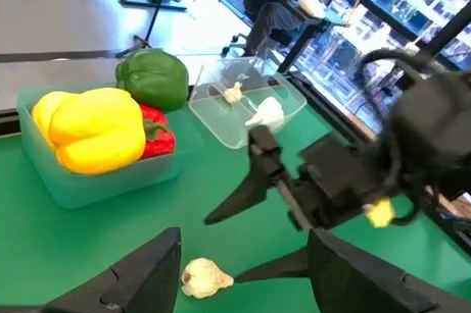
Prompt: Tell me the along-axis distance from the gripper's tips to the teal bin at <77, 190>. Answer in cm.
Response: about 20.9 cm

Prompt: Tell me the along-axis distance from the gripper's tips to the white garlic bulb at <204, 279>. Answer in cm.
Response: about 19.0 cm

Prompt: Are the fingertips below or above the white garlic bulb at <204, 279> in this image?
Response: above

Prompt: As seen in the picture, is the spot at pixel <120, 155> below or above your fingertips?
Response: above

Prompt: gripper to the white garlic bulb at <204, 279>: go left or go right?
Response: left

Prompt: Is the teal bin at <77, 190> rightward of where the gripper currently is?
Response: no

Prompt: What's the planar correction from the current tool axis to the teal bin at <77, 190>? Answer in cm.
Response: 13.7 cm to the left / 5.9 cm down

